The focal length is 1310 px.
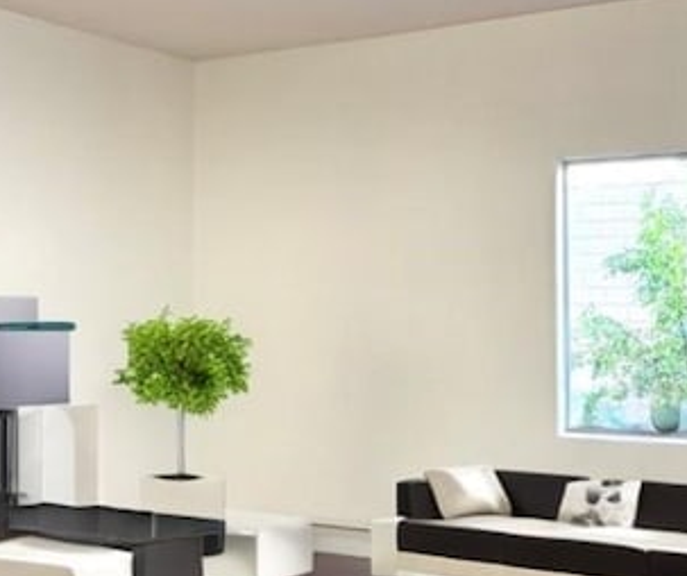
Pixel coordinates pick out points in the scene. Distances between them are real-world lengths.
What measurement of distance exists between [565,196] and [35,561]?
392cm

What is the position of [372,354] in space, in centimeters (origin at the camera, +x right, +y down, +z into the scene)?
(17, 40, 790)

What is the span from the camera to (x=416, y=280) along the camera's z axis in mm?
7769

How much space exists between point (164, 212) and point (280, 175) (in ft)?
2.61

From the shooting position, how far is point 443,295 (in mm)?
7667

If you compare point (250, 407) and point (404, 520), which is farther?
point (250, 407)

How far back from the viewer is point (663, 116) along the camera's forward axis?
7.04 m

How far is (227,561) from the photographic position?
619 centimetres

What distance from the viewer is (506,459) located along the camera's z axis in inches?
292

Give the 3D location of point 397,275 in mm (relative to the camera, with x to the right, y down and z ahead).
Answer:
(319, -75, 7838)

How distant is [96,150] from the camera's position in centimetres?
783

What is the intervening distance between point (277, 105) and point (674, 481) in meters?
3.33

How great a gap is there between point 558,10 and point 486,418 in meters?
2.31

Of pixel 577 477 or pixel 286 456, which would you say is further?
pixel 286 456

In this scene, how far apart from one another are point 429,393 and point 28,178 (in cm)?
263

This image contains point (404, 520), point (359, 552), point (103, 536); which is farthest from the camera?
point (359, 552)

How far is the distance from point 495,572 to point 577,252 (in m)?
2.03

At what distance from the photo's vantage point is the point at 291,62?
8246mm

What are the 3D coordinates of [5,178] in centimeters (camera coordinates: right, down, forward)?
(-189, -62, 717)

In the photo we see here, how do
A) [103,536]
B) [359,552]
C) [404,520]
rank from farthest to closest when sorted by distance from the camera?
[359,552] → [404,520] → [103,536]

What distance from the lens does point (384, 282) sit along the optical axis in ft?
25.9

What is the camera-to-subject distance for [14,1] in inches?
271
